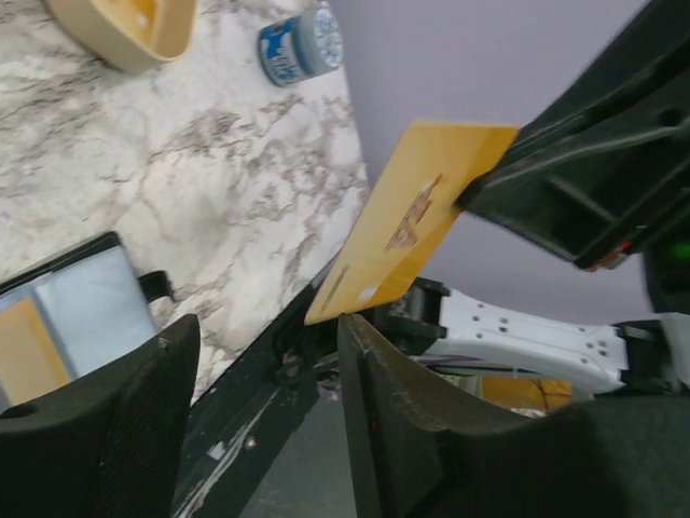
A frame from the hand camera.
With x increasing toward the image's left edge, which of the blue-lidded jar or the tan-orange card at pixel x=446, y=151 has the larger x?
The blue-lidded jar
Which horizontal direction in the camera image points from the blue-lidded jar toward the tan-orange card at pixel x=446, y=151: left or right?
Right
If you cropped rows off the top of the photo one at a time, which of the tan-orange card at pixel x=446, y=151 or the blue-lidded jar would disappear first?
The blue-lidded jar
In 'the tan-orange card at pixel x=446, y=151 is ___ the camera than the blue-lidded jar', which phrase, closer to or farther from, would make the sentence right?
Closer to
Rebuilding this photo as paper cutout layers, should the blue-lidded jar be placed behind the tan-orange card at pixel x=446, y=151?
Yes
